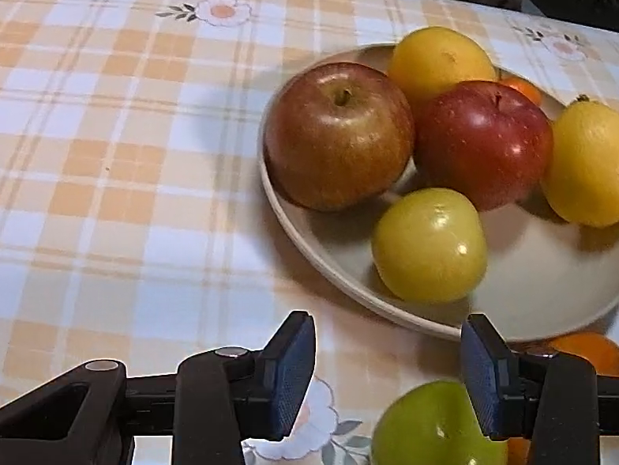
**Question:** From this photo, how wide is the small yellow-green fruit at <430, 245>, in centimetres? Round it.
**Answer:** 5 centimetres

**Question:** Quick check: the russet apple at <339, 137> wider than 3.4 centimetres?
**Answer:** yes

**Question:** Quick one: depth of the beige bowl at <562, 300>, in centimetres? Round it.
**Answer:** 26 centimetres

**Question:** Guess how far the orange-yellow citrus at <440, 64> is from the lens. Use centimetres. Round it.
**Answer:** 29 centimetres

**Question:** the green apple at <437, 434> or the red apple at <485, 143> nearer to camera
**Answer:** the green apple

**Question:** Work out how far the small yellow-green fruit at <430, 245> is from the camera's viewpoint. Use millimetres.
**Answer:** 223 millimetres

